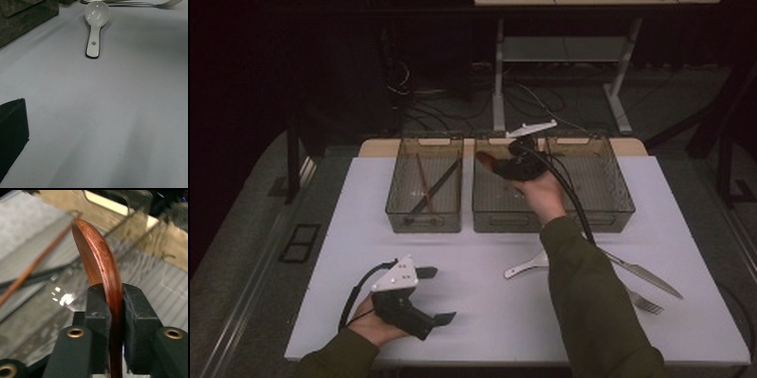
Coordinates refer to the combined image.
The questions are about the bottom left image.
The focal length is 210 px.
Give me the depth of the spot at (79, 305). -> approximately 0.222 meters
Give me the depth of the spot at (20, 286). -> approximately 0.266 meters
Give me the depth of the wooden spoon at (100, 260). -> approximately 0.089 meters
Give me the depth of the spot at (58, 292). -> approximately 0.186 meters
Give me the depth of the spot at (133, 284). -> approximately 0.251 meters
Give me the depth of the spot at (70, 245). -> approximately 0.307 meters
